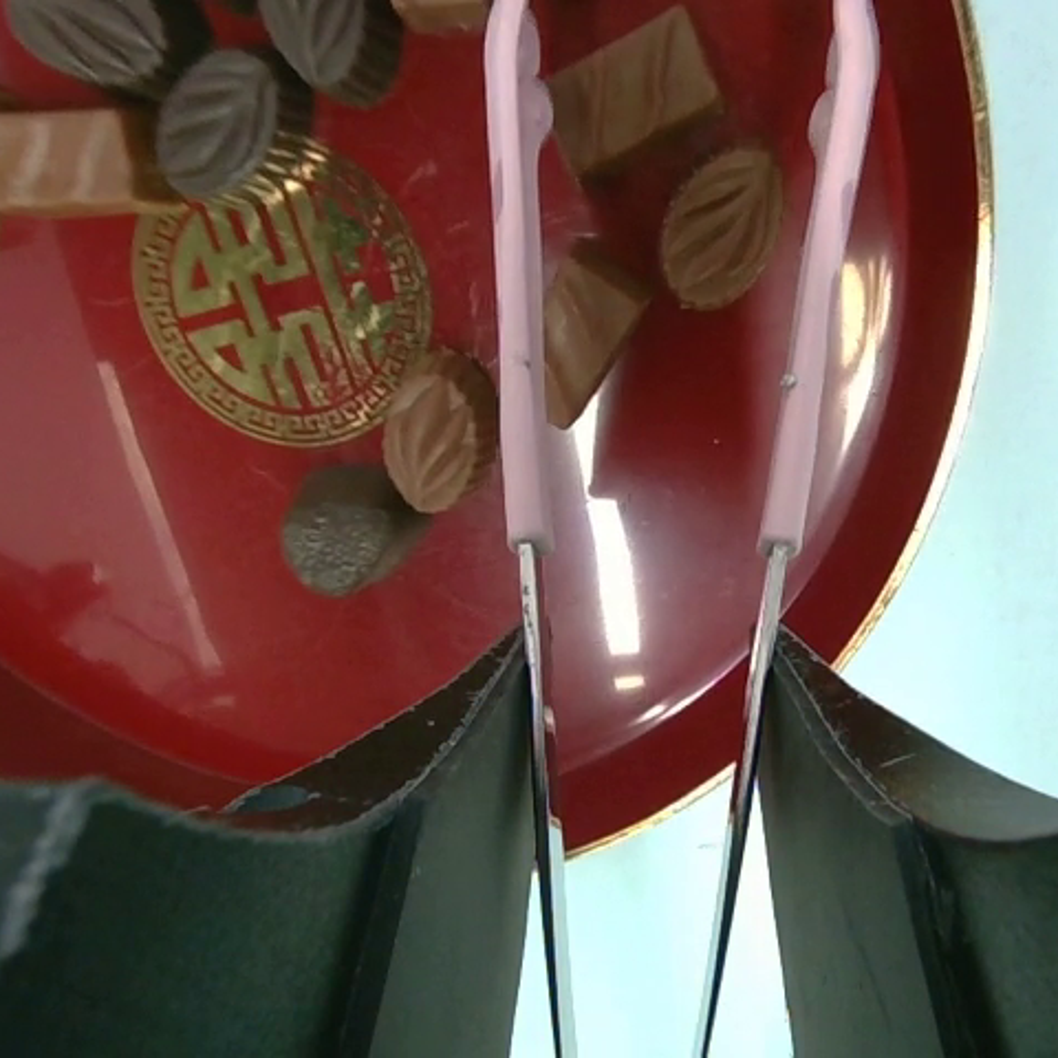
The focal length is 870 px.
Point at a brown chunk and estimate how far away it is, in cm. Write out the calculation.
Position in the image: (69, 164)
Edge pixels: (71, 111), (77, 214)
Size in the image = √((77 − 71)² + (214 − 111)²) = 103 px
Physical size ≈ 2.0 cm
Depth = focal length × physical size / size in the image = 870 × 2.0 / 103 = 16.9 cm
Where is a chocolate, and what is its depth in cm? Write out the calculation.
Position in the image: (642, 87)
Edge pixels: (558, 135), (703, 55)
Size in the image = √((703 − 558)² + (135 − 55)²) = 166 px
Physical size ≈ 3.1 cm
Depth = focal length × physical size / size in the image = 870 × 3.1 / 166 = 16.2 cm
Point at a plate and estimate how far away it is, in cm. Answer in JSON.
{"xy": [139, 417], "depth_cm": 20.9}
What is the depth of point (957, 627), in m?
0.215
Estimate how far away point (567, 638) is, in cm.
22.2
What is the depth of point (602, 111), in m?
0.164
